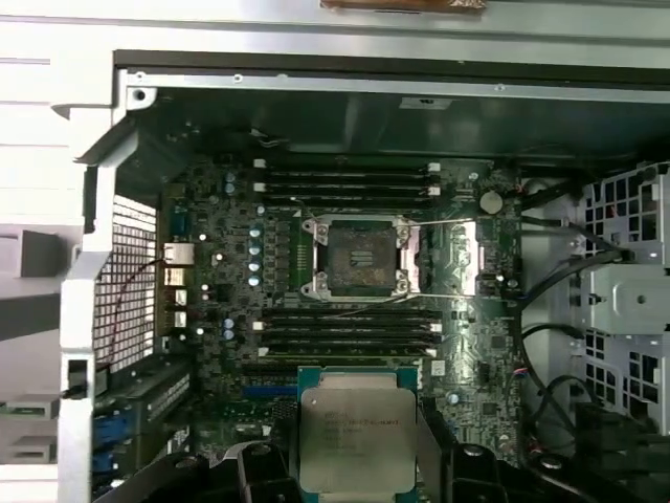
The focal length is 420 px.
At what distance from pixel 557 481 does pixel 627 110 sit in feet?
0.74

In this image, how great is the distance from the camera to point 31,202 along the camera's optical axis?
37.4 centimetres

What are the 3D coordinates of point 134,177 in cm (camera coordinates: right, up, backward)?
(-12.5, 4.9, -26.1)

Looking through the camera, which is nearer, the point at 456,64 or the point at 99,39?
the point at 456,64

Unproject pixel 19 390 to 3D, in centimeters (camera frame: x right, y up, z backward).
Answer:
(-27.5, -11.8, -36.0)

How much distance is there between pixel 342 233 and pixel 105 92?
0.674 ft

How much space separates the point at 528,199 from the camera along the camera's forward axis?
0.38 metres

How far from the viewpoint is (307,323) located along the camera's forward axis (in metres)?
0.36

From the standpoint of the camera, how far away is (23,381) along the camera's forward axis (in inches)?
14.18

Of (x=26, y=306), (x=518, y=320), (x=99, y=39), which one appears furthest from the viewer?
(x=99, y=39)

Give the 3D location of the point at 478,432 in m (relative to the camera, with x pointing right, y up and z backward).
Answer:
(0.128, -0.154, -0.361)

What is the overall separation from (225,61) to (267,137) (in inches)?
4.57

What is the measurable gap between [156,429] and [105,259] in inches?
4.82

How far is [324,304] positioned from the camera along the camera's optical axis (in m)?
0.36

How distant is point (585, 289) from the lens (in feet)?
0.96

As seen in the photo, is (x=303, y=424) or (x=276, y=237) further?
(x=276, y=237)

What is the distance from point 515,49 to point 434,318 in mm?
272

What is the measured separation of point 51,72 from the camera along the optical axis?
8.26 inches

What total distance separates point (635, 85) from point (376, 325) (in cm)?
24.0

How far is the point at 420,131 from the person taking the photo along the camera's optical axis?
0.30m

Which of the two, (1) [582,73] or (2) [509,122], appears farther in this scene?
(2) [509,122]

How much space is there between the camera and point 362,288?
36.0cm

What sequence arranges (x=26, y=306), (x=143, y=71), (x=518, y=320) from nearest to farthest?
(x=143, y=71), (x=26, y=306), (x=518, y=320)
